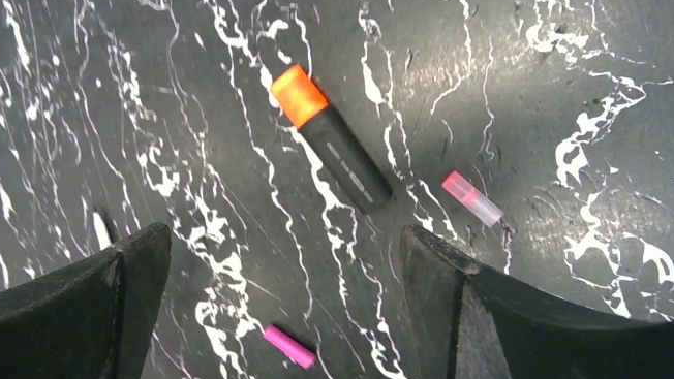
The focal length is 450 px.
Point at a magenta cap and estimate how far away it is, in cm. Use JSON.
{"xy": [456, 185], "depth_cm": 27.7}
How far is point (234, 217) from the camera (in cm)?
34.3
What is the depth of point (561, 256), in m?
0.268
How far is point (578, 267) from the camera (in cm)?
26.6
